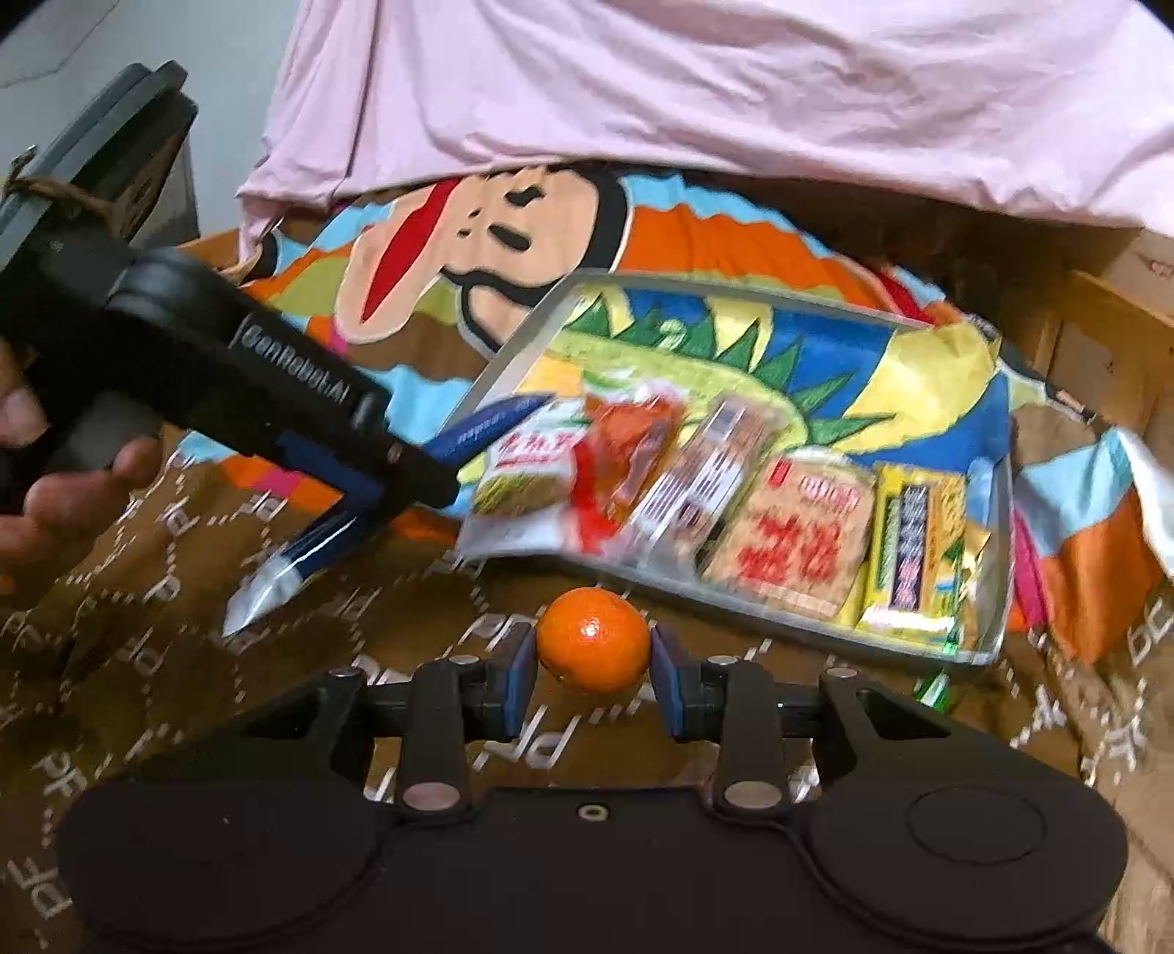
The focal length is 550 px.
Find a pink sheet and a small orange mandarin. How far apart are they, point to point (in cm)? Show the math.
Pink sheet: at (698, 89), depth ≈ 43.6 cm
Small orange mandarin: at (593, 641), depth ≈ 13.4 cm
Difference across the image ≈ 47.5 cm
Depth difference = 43.6 − 13.4 = 30.2 cm
Total distance = √(difference across the image² + depth difference²) = √(47.5² + 30.2²) = 56.3 cm
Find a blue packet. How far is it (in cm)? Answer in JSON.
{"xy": [294, 566], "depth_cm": 18.9}
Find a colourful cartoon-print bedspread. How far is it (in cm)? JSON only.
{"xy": [441, 243], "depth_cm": 50.4}
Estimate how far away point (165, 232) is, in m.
1.05
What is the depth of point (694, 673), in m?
0.10
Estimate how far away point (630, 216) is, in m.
0.48
